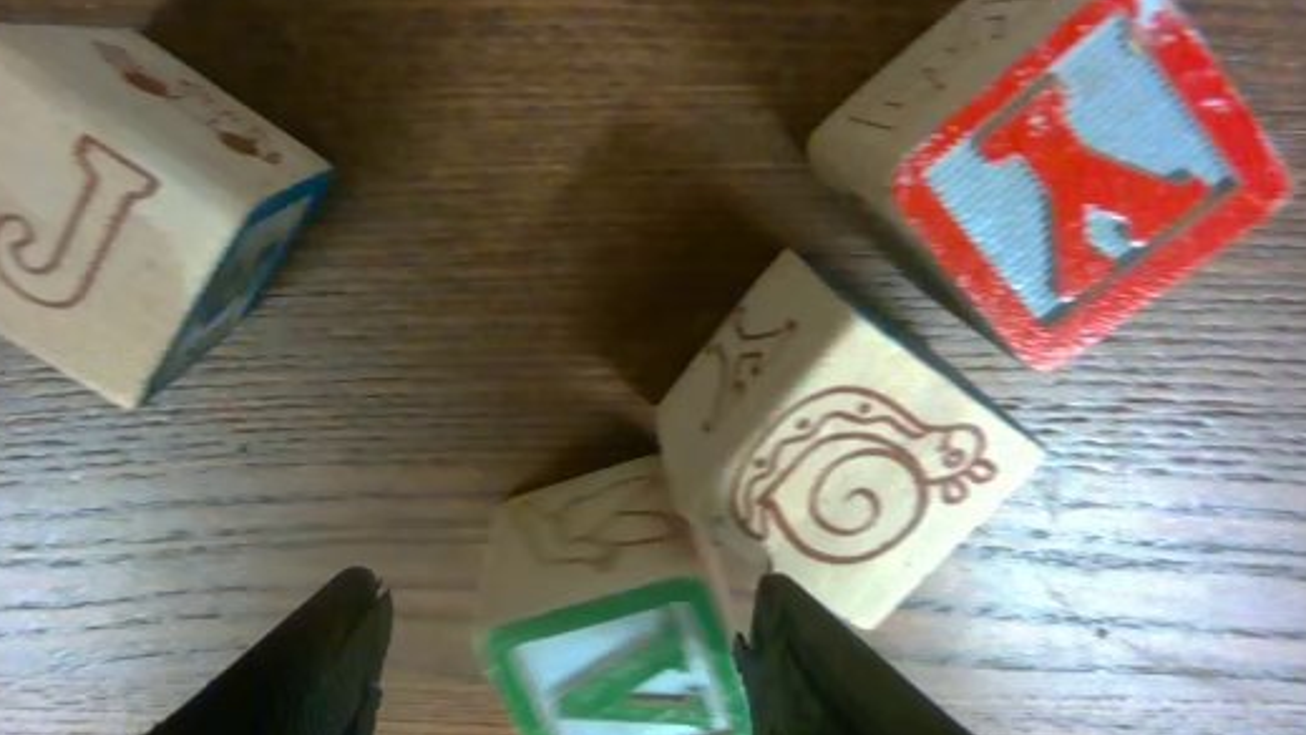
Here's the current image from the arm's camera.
- the pale block seen at x=846, y=464 est. width (millimetres): 40
- measured depth of the pale block seen at x=846, y=464 (millimetres): 92
